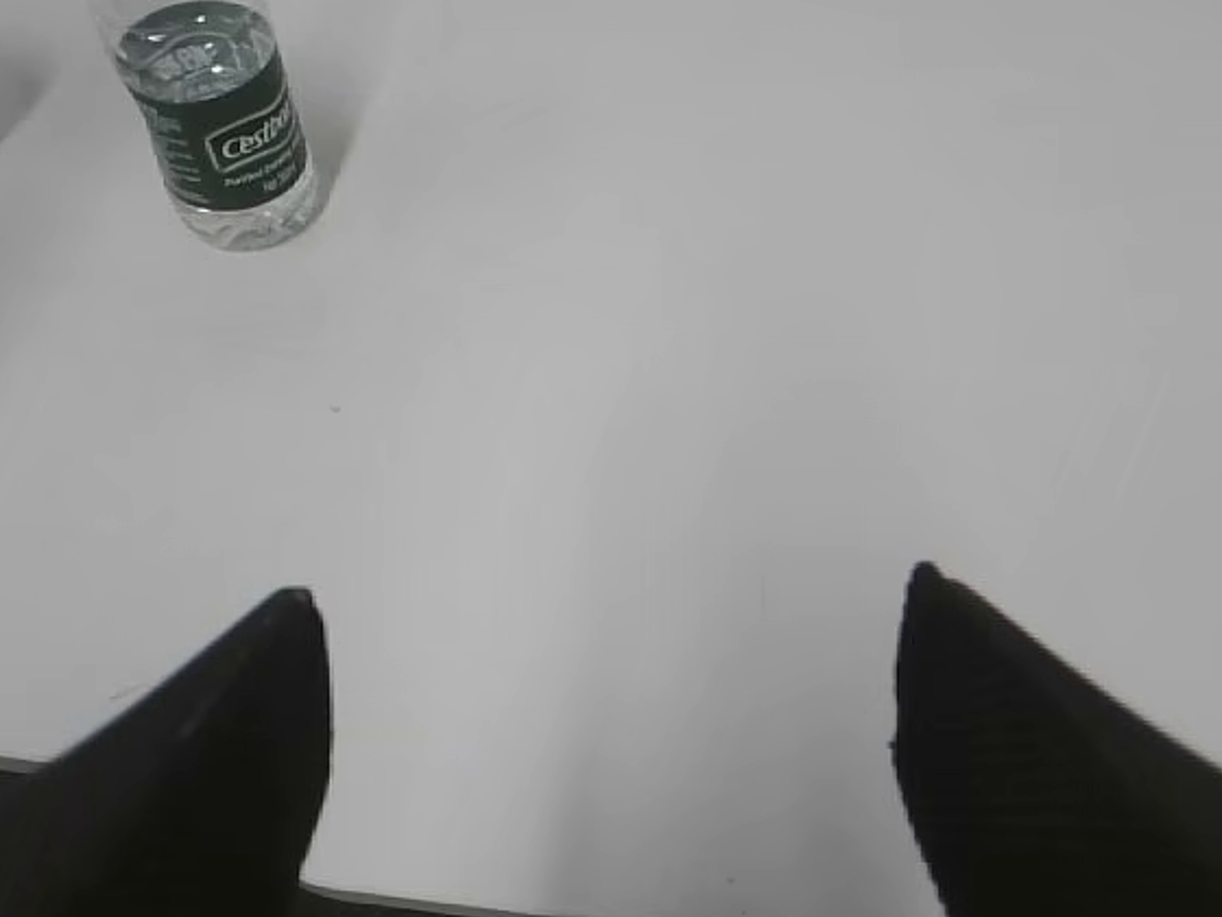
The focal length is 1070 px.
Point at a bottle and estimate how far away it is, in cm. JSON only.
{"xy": [214, 121], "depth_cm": 39.0}
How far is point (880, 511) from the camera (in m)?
0.38
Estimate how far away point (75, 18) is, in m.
0.54
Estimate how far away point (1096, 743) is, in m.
0.09
